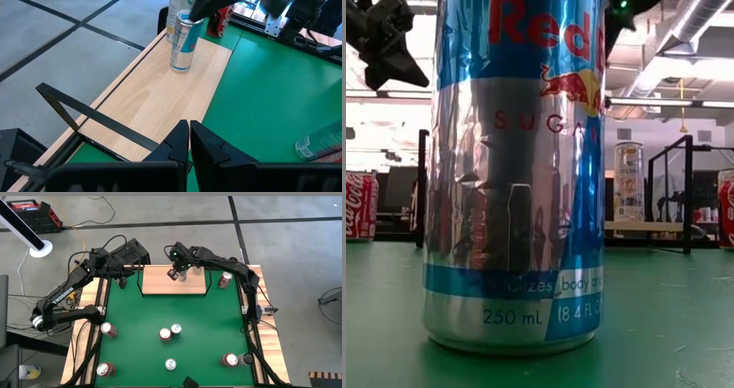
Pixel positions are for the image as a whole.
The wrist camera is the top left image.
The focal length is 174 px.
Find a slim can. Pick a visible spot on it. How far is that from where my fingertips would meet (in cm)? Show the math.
Where the fingertips would meet: at (188, 128), depth ~ 11.0 cm
Slim can: at (182, 42), depth ~ 37.0 cm
Forward = object depth - fingertip depth = 37.0 - 11.0 = 26.0 cm
Right of the fingertips ~ 1.2 cm
Down from the fingertips ~ -13.8 cm
Distance = sqrt(forward**2 + right**2 + down**2) = sqrt(26.0**2 + 1.2**2 + (-13.8)**2) = 29.5 cm
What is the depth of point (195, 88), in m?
0.414
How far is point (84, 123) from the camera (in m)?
0.327
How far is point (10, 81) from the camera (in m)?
1.314
